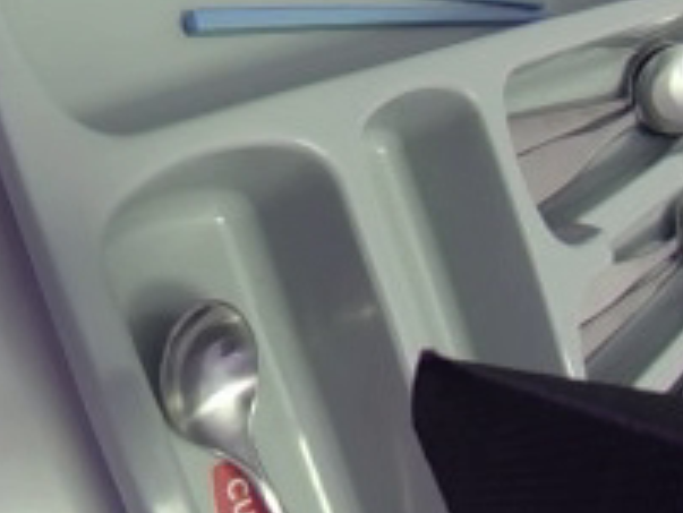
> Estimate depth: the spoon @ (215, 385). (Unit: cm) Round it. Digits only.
18
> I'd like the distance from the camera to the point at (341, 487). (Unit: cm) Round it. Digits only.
20
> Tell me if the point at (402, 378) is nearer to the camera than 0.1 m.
No.
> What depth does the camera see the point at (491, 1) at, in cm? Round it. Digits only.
29
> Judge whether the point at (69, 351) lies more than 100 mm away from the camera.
Yes.
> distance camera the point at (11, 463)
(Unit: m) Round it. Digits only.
0.16
